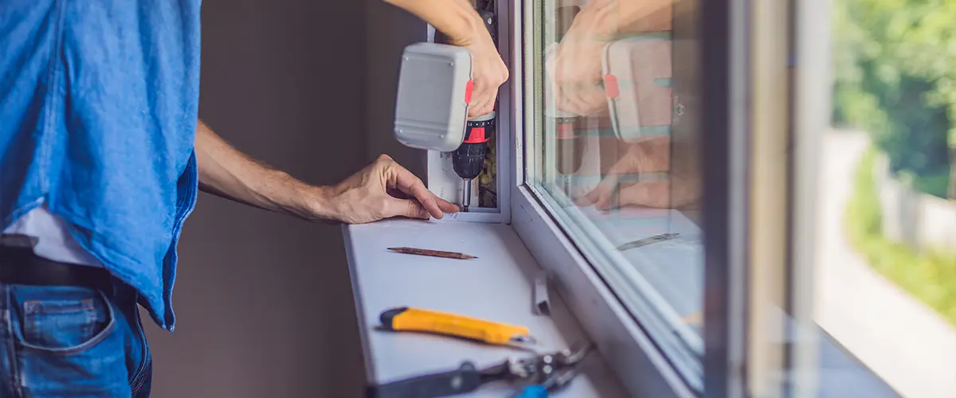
Of the yellow tool located at (x=453, y=325) and the pencil on sill located at (x=432, y=253), the one sitting further away is the pencil on sill.
Physically, the pencil on sill located at (x=432, y=253) is about 12 centimeters in length.
